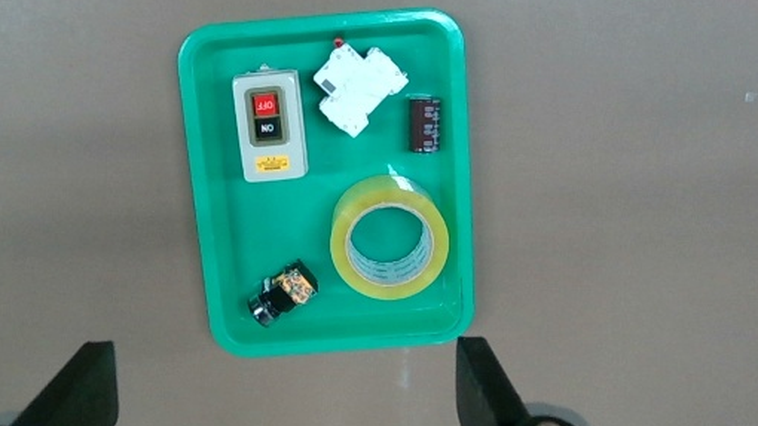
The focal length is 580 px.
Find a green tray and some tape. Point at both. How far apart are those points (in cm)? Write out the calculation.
Green tray: pixel (256, 226), depth ≈ 58.6 cm
Tape: pixel (407, 275), depth ≈ 55.3 cm
Offset across the image ≈ 15.5 cm
Depth offset = 58.6 − 55.3 = 3.3 cm
Distance = √(offset across the image² + depth offset²) = √(15.5² + 3.3²) = 15.8 cm
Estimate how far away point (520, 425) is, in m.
0.11
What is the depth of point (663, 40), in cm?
55.1
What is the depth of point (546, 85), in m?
0.56
